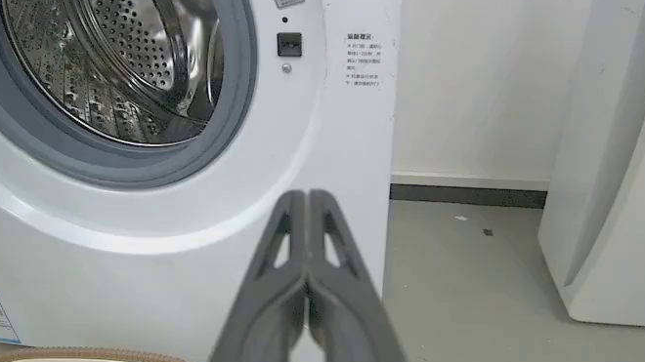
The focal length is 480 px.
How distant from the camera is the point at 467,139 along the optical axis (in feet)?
3.23

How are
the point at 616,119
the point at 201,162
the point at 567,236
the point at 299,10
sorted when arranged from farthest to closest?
1. the point at 567,236
2. the point at 616,119
3. the point at 201,162
4. the point at 299,10

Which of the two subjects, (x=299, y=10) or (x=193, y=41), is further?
(x=193, y=41)

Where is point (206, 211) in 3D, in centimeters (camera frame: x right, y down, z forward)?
(-13.2, 3.4, 54.3)

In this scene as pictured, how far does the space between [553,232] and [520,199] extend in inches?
8.25

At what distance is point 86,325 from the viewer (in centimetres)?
64.9

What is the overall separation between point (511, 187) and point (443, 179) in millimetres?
141

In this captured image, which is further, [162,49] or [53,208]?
[162,49]

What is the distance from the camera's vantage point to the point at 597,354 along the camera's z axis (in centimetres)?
72.4

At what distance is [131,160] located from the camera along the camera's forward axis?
56.9cm

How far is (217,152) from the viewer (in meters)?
0.50

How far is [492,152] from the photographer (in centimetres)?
99.4

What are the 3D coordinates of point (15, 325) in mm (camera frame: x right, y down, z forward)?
(-449, 212, 676)

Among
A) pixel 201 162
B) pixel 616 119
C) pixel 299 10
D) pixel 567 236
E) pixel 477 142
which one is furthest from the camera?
pixel 477 142

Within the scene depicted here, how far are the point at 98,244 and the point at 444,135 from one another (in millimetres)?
688

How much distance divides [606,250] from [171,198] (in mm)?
586

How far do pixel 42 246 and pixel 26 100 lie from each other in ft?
0.59

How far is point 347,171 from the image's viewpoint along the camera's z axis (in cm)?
47.4

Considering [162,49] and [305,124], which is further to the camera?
[162,49]

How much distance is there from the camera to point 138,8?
2.665 ft

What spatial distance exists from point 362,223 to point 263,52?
19.9cm

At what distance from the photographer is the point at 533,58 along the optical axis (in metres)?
0.89

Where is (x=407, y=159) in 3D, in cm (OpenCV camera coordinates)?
(17.8, -4.7, 102.8)
